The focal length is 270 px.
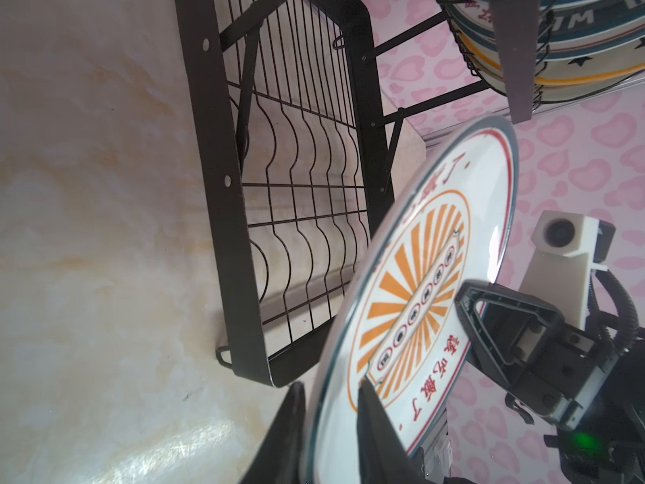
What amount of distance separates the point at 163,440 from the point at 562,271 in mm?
333

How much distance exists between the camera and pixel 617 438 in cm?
20.6

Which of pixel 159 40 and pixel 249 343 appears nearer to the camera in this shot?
pixel 249 343

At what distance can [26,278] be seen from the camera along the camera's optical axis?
0.17 metres

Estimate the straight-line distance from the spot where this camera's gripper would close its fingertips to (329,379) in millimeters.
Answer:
21

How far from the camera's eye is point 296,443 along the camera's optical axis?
6.9 cm

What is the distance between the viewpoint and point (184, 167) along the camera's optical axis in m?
0.24

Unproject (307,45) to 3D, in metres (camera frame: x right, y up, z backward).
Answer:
(-0.020, 0.246, -0.363)

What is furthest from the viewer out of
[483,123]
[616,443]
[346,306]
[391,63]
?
[391,63]

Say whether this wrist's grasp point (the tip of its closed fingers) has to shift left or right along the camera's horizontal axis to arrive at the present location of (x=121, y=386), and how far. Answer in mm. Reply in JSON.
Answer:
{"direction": "left", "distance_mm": 144}

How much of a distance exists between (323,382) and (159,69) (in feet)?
0.89

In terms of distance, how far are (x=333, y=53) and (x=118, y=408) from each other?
1.537ft

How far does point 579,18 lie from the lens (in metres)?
0.16

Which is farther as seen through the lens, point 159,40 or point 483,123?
point 159,40

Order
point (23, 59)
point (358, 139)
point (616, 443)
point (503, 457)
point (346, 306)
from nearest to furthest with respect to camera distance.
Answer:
1. point (346, 306)
2. point (23, 59)
3. point (616, 443)
4. point (358, 139)
5. point (503, 457)

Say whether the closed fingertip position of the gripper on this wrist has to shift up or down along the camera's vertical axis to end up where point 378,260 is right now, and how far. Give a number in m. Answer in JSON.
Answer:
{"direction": "up", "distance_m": 0.046}

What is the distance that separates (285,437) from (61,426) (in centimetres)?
19.4

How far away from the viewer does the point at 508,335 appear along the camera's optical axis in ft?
0.65

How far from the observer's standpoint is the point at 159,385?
21.4 centimetres

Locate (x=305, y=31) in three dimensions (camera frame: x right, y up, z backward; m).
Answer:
(-0.022, 0.263, -0.363)

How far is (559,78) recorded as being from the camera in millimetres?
197

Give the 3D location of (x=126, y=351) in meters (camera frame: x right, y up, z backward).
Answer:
(-0.141, -0.074, -0.200)

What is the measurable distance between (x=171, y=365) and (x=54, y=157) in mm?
159

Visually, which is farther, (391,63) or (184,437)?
(391,63)

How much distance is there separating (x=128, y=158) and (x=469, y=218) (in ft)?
0.81

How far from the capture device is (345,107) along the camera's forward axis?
0.42 m

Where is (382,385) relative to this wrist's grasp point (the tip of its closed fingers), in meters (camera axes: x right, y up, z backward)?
(0.029, -0.017, -0.042)
